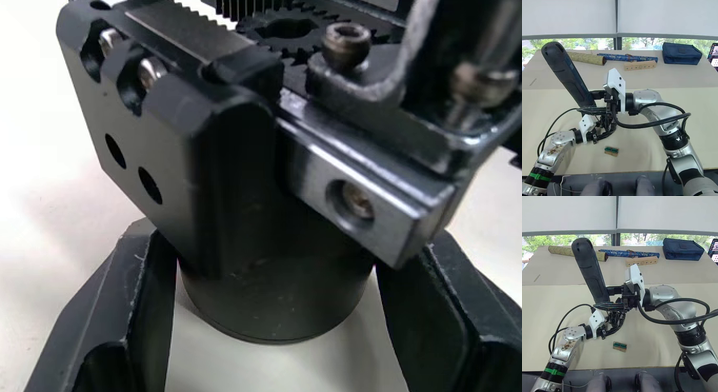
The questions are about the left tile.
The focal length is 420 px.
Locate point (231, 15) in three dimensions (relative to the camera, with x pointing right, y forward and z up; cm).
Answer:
(-0.5, 7.7, 3.4)

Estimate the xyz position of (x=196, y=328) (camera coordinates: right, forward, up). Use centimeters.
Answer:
(-1.5, 9.3, -3.0)

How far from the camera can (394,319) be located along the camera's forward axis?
0.263ft

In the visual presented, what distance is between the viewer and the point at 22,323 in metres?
0.091

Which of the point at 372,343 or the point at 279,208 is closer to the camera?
the point at 279,208

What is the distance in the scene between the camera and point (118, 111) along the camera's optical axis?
0.060 metres

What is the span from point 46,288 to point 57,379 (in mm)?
49

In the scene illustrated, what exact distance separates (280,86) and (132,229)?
0.134 feet

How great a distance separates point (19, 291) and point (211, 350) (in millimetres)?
49

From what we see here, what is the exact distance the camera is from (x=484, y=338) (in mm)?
59

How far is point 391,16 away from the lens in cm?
6.7

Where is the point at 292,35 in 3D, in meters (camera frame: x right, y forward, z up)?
(0.005, 0.068, 0.026)

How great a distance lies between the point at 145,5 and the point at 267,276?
49mm

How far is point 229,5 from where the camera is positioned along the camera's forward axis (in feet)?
0.249

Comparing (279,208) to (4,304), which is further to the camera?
(4,304)

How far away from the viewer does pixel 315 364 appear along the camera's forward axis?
90mm

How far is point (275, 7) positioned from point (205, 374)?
0.241ft

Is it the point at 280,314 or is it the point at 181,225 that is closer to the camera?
the point at 181,225

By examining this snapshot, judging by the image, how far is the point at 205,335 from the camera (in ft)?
0.303

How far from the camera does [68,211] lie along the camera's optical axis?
0.112 meters

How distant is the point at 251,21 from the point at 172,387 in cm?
7.3
